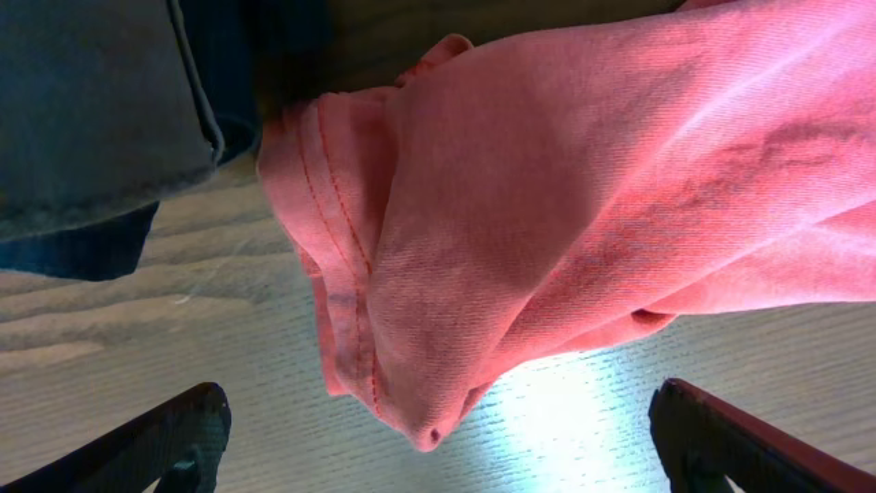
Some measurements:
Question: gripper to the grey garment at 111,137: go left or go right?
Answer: left

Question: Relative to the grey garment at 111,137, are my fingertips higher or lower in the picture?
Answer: lower

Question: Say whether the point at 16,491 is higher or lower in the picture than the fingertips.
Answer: lower

